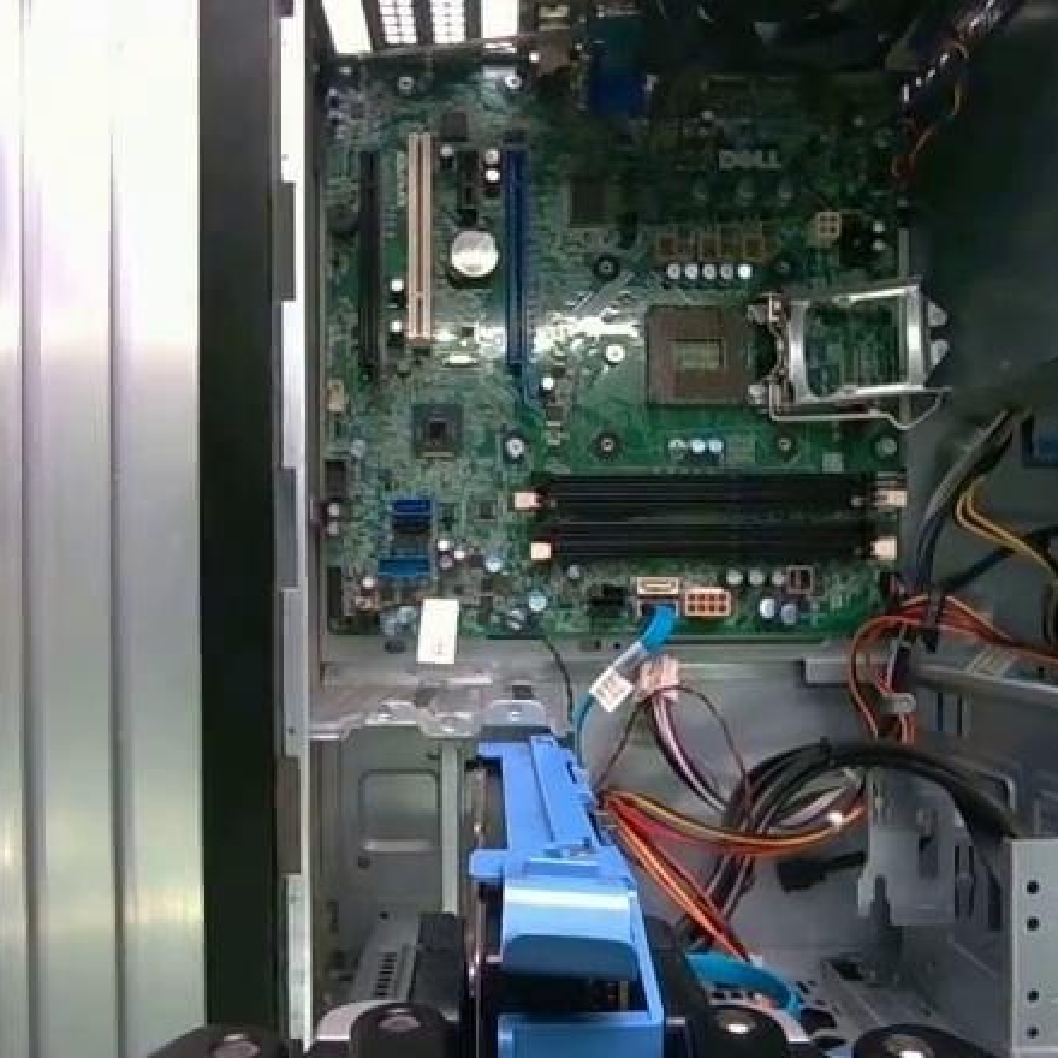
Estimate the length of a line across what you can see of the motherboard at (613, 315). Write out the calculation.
Physical span: about 22.7 cm
Endpoints: (609, 633), (616, 97)
Span in pixels = sqrt((616 - 609)^2 + (633 - 97)^2) = 536 px
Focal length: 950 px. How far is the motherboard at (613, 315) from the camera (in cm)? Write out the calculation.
Depth = focal length * physical span / span in pixels = 950 * 22.7 / 536 = 40.2 cm
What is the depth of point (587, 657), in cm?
41.1
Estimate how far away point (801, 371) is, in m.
0.393
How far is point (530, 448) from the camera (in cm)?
40.1
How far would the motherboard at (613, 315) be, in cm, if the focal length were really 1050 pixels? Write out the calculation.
Depth = focal length * physical span / span in pixels = 1050 * 22.7 / 536 = 44.5 cm
